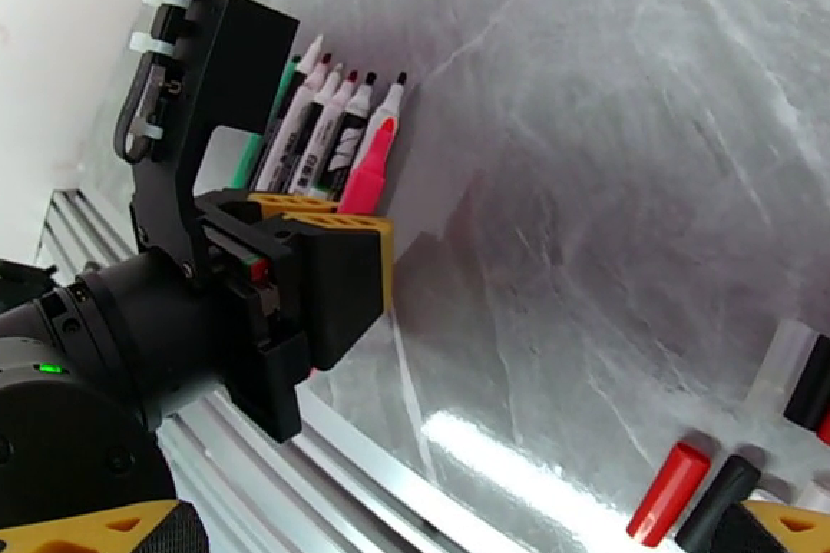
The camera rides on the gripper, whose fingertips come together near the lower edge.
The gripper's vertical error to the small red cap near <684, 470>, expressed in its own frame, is 72 mm down.
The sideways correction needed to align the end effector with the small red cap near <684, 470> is 78 mm right.
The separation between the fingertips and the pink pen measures 230 mm.
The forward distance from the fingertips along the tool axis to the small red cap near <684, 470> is 75 mm.
